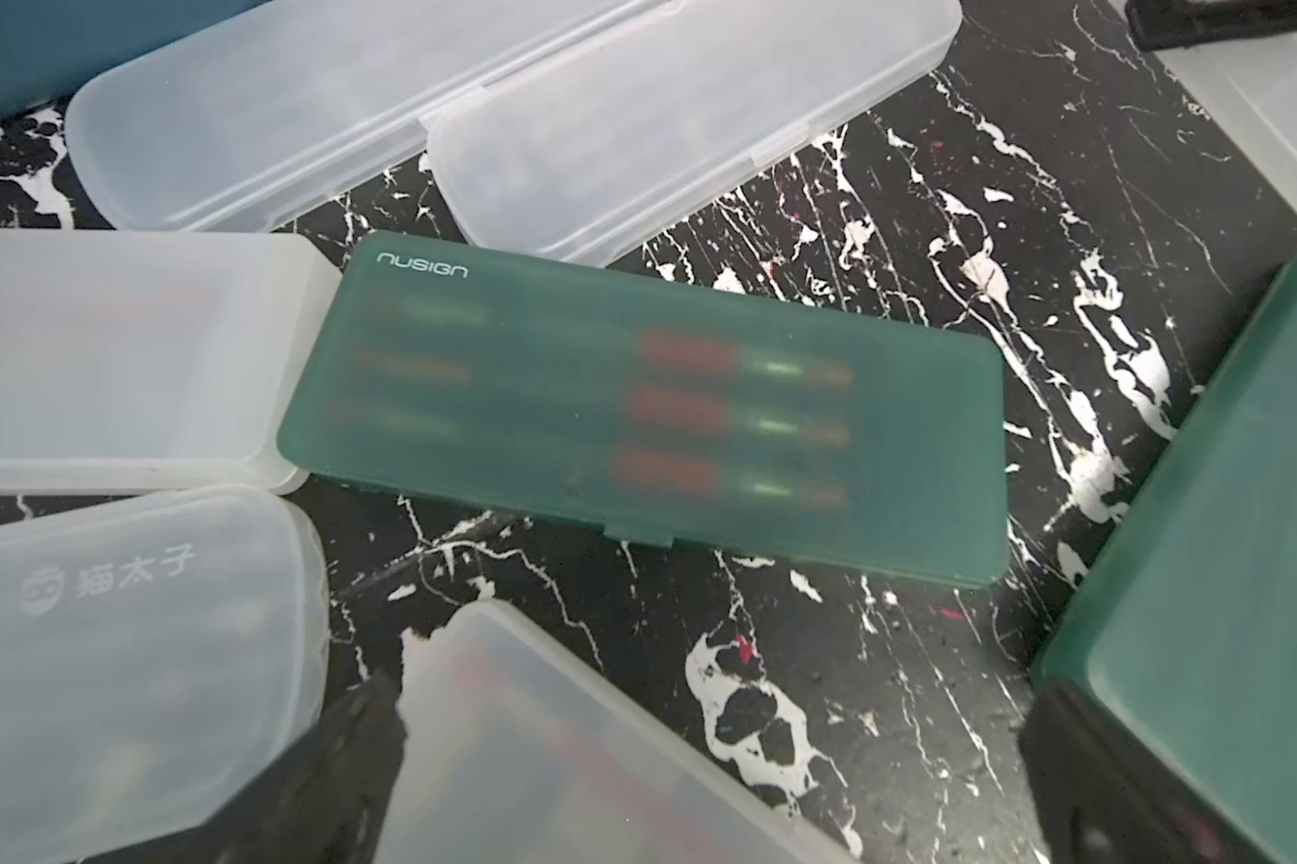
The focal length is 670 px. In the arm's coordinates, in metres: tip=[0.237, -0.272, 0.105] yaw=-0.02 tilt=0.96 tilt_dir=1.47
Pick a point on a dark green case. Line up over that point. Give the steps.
Dark green case: pixel (637, 406)
Spot straight below the gripper: (684, 712)
Offset right in the image ≈ -0.015 m
Offset up in the image ≈ 0.073 m
Image right, in the arm's axes = (cos(yaw), sin(yaw)) = (cos(-0.02), sin(-0.02)) = (1.000, -0.020)
Image up, in the arm's axes = (-sin(yaw), cos(yaw)) = (0.020, 1.000)
Move = offset right × image right + offset up × image up = -0.015 × (1.000, -0.020) + 0.073 × (0.020, 1.000) = (-0.014, 0.073) m
New position = tip + move = (0.237, -0.272) + (-0.014, 0.073) = (0.223, -0.199) m
Distance to move = √((-0.014)² + 0.073²) = 0.074 m
Lined up before moving (within 0.02 m)? 0.074 ≥ 0.02, so no
